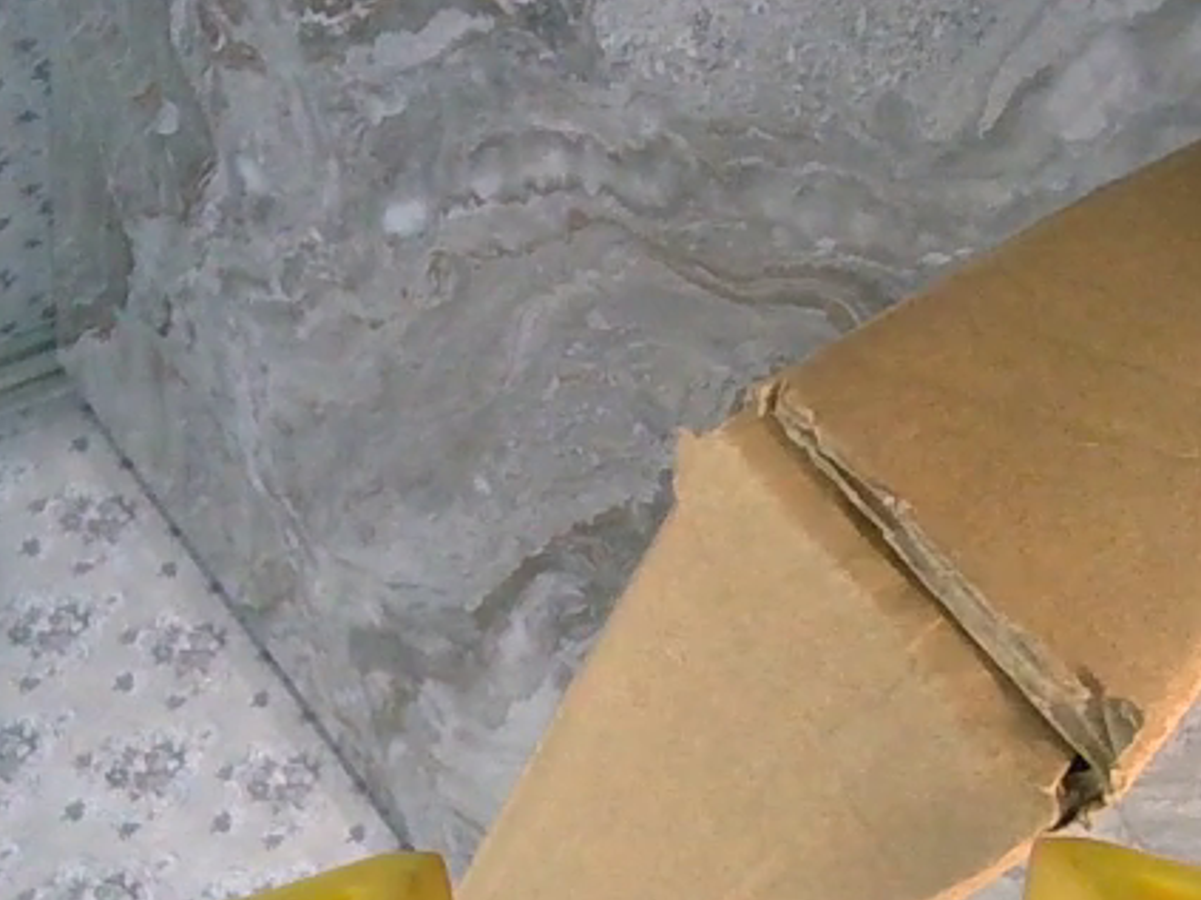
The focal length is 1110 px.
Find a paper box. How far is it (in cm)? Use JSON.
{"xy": [941, 586], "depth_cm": 10.1}
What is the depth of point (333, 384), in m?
0.518
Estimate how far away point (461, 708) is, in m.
0.583
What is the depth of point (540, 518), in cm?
44.8
